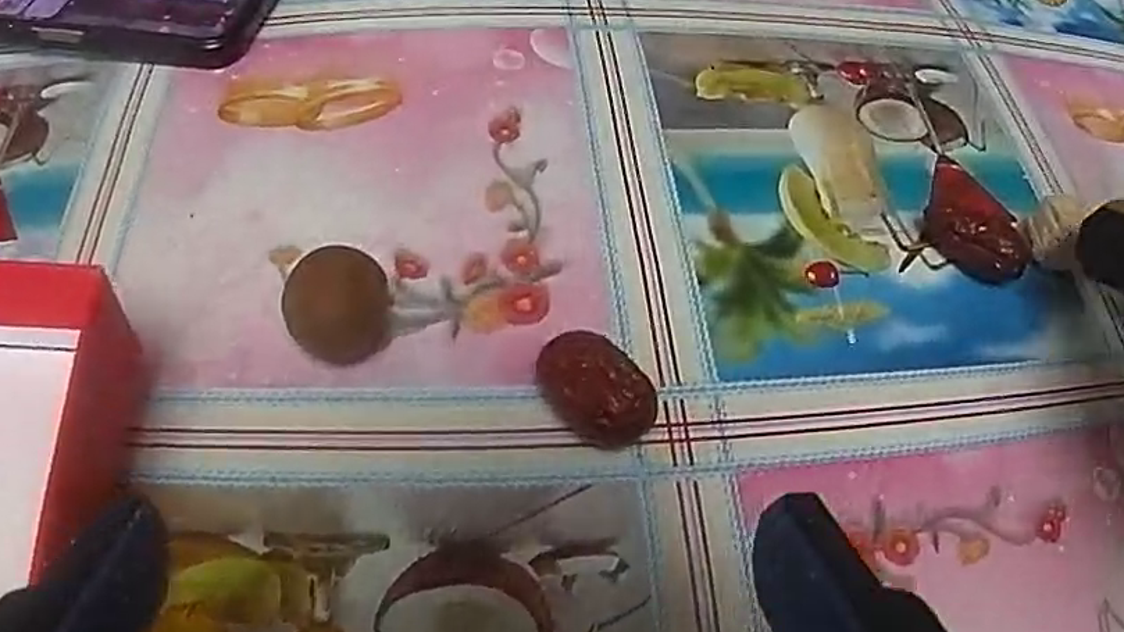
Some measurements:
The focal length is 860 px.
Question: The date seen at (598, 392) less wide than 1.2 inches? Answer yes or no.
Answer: Yes.

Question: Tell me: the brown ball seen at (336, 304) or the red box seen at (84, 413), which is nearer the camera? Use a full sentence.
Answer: Comparing the brown ball seen at (336, 304) and the red box seen at (84, 413), the smaller distance from the camera belongs to the red box.

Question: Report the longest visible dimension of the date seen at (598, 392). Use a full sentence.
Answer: The estimated length of the date seen at (598, 392) is 1.1 inches.

